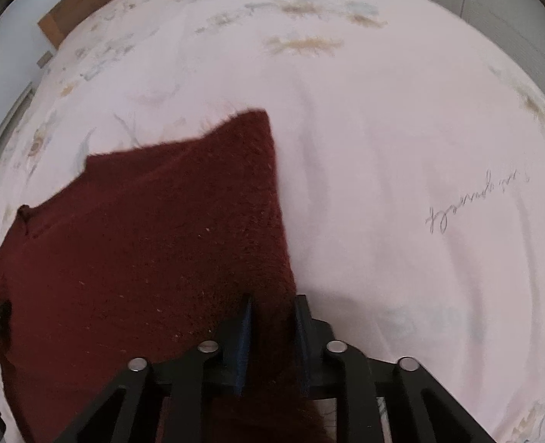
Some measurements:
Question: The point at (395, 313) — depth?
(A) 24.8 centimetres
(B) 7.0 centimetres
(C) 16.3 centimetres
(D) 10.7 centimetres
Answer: (D) 10.7 centimetres

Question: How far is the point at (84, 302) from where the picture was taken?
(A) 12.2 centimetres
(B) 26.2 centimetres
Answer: (A) 12.2 centimetres

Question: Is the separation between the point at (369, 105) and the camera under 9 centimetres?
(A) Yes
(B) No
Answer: (B) No

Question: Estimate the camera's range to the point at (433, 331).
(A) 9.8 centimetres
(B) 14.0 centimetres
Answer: (A) 9.8 centimetres

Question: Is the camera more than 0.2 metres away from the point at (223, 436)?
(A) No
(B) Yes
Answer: (A) No

